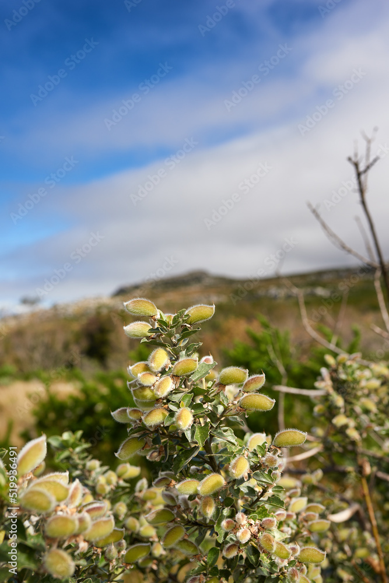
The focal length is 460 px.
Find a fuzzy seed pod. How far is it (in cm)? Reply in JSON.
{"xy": [31, 455], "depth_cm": 19.3}
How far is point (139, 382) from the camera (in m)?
0.235
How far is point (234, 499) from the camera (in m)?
0.245
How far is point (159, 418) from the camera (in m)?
0.226
